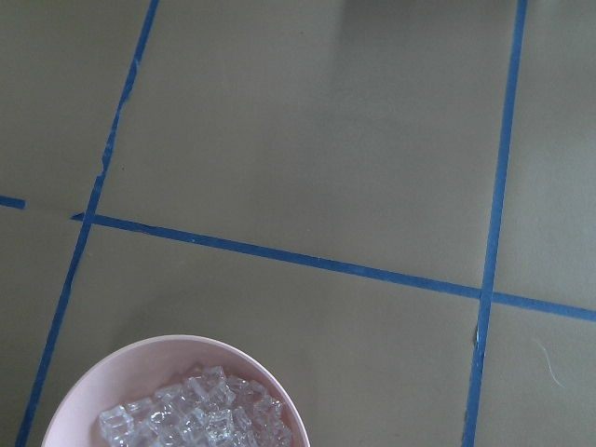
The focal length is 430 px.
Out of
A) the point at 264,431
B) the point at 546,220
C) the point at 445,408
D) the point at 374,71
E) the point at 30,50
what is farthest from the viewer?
the point at 30,50

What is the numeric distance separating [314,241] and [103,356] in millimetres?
232

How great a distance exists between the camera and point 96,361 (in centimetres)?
41.5

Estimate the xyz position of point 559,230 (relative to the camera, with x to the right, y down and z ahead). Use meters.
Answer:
(0.251, 0.008, 0.414)

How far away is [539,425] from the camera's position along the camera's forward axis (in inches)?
15.07

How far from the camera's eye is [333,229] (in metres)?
0.43

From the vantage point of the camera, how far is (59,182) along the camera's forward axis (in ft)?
1.49

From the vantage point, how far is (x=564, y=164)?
1.399 ft

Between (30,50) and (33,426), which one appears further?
(30,50)

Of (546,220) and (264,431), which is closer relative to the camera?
(264,431)

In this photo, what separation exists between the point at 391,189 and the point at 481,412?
8.69 inches

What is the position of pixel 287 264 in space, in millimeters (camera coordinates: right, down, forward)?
(-12, 42, 423)

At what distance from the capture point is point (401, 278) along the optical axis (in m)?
0.41

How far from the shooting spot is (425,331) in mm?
404

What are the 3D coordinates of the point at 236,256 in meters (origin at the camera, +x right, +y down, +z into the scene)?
(-0.063, 0.034, 0.428)

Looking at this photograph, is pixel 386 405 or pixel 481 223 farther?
pixel 481 223

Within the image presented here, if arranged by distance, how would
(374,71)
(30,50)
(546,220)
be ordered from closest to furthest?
(546,220) < (374,71) < (30,50)

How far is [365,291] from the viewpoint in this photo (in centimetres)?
41.4

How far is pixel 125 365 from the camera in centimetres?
33.9

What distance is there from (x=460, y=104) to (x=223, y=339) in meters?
0.34

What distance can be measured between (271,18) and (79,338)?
0.39 metres

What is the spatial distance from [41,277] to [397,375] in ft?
1.19

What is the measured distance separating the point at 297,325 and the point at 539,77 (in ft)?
1.16
